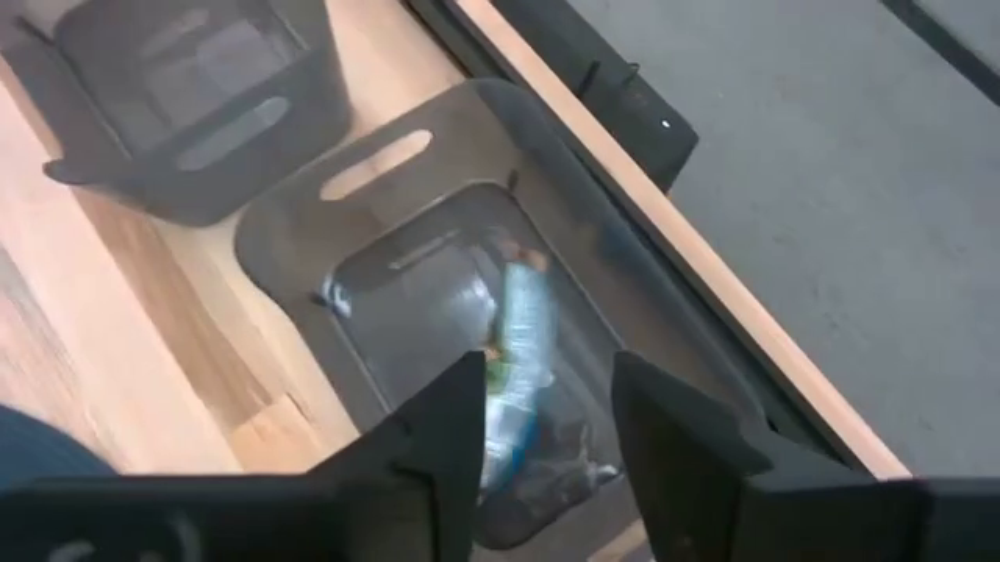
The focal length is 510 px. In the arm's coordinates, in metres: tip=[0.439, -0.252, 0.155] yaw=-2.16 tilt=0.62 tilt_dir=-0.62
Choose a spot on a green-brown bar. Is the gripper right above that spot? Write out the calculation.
Green-brown bar: pixel (499, 372)
Where the gripper would land: (519, 396)
Error right in the image ≈ -0.010 m
Error up in the image ≈ 0.011 m
Image right, in the arm's axes = (cos(yaw), sin(yaw)) = (cos(-2.16), sin(-2.16)) = (-0.556, -0.831)
Image up, in the arm's axes = (-sin(yaw), cos(yaw)) = (0.831, -0.556)
Move = error right × image right + error up × image up = -0.010 × (-0.556, -0.831) + 0.011 × (0.831, -0.556) = (0.015, 0.002) m
Target = tip + move = (0.439, -0.252) + (0.015, 0.002) = (0.454, -0.250) m
Distance to move = √(0.015² + 0.002²) = 0.015 m
Lined up (within 0.02 m)? 0.015 < 0.02, so yes
